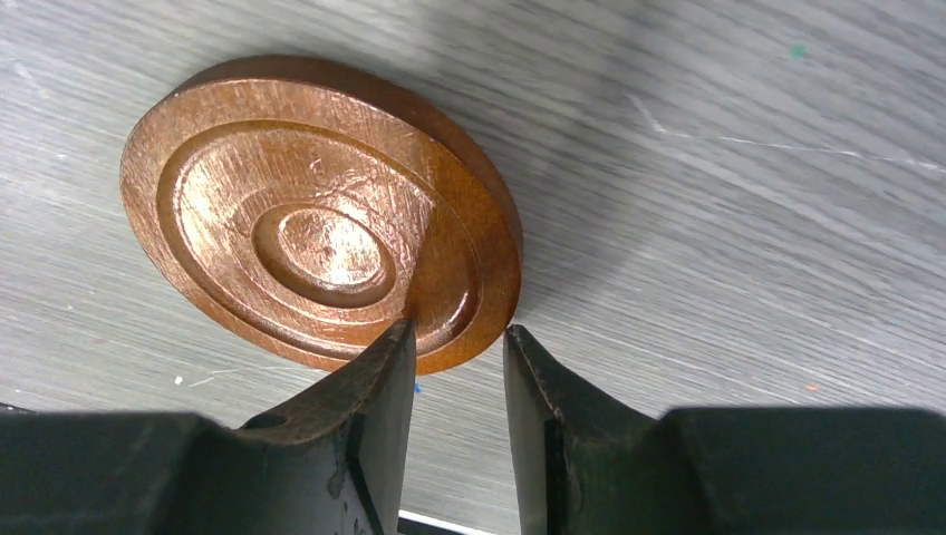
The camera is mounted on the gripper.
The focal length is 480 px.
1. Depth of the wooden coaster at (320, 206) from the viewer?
12.1 cm.
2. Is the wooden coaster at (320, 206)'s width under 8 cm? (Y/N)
N.
